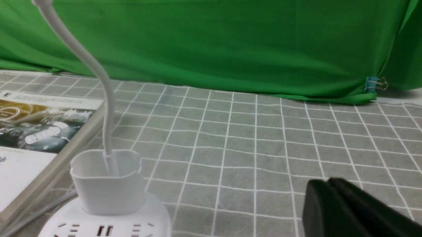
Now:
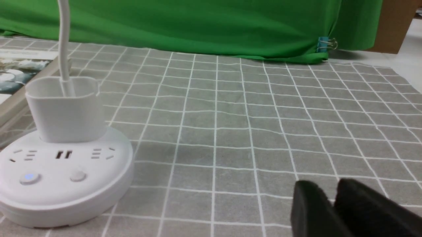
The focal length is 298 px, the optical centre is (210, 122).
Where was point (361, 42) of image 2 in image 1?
[414, 81]
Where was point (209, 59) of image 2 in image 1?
[248, 99]
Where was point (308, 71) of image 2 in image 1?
[354, 115]
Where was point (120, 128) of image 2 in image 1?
[159, 188]
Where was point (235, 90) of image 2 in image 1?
[276, 139]
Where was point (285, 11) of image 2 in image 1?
[330, 51]
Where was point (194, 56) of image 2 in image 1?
[232, 94]
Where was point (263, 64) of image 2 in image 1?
[305, 104]
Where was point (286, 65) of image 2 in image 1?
[331, 106]
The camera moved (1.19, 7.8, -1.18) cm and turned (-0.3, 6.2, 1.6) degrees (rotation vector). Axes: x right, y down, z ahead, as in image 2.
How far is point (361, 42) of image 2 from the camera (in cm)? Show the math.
Match in image 1: (414, 81)
Lens distortion: small
With the camera's turn undone = (414, 81) rotated by (0.3, -6.2, -1.6) degrees = (369, 77)
Parallax in y = 77 − 42 = 35 px
Pixels from centre = 77 − 122 = -45 px
Depth = (focal length × move down − pixels from centre × move ahead) / parallax = (298 × 7.8 − (-45) × (-1.18)) / 35 = (2324.4 − 53.1) / 35 = 2271.3 / 35 = 64.9 cm
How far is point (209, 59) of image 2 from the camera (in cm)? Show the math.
Match in image 1: (248, 99)
Lens distortion: small
With the camera's turn undone = (248, 99) rotated by (0.3, -6.2, -1.6) degrees = (215, 97)
Parallax in y = 97 − 59 = 38 px
Pixels from centre = 97 − 122 = -25 px
Depth = (focal length × move down − pixels from centre × move ahead) / parallax = (298 × 7.8 − (-25) × (-1.18)) / 38 = (2324.4 − 29.5) / 38 = 2294.9 / 38 = 60.4 cm
